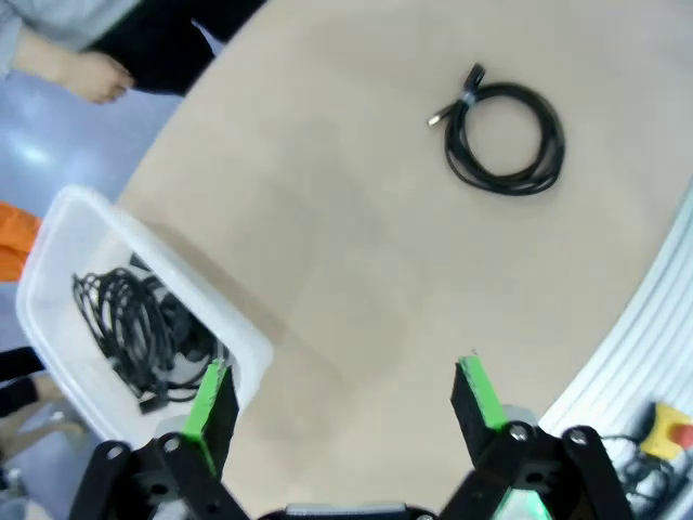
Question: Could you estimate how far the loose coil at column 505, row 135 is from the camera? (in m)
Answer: Estimated at 0.396 meters.

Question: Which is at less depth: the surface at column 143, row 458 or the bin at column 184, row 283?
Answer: That's the surface at column 143, row 458.

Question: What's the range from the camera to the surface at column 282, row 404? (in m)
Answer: Somewhere near 0.437 meters.

